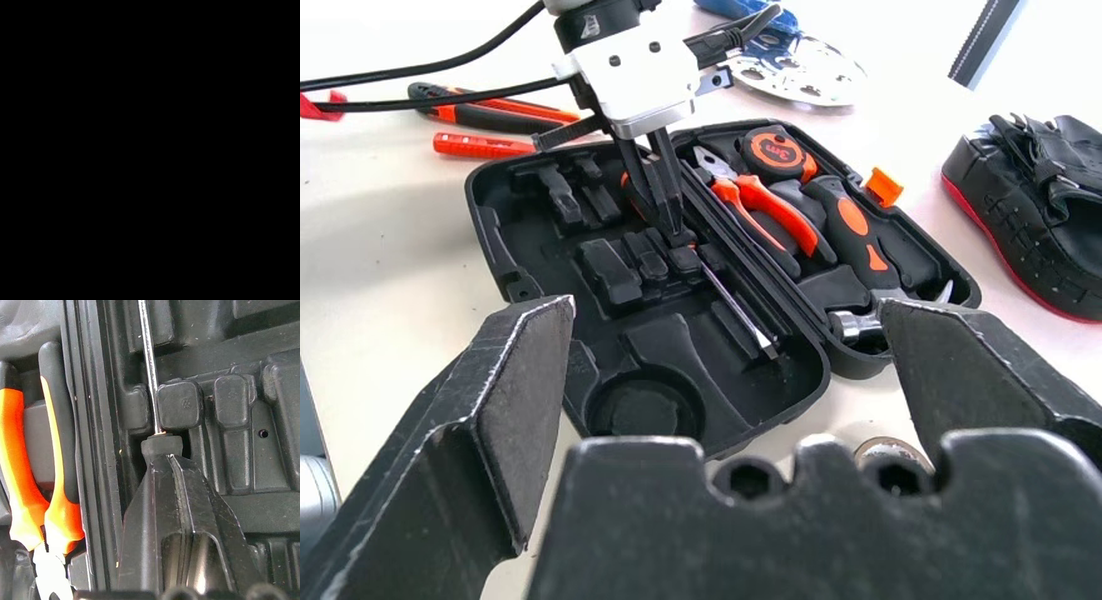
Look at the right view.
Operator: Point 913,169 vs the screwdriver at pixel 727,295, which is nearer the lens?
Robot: Pretty sure it's the screwdriver at pixel 727,295.
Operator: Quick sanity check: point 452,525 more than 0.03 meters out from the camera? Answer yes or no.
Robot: yes
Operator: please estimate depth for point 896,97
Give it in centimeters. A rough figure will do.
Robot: Roughly 62 centimeters.
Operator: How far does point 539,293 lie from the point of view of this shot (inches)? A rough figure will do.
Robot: Roughly 10 inches.
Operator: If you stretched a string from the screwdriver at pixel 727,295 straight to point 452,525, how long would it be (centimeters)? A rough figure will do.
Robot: ~25 centimeters
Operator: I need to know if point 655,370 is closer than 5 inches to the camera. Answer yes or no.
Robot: no
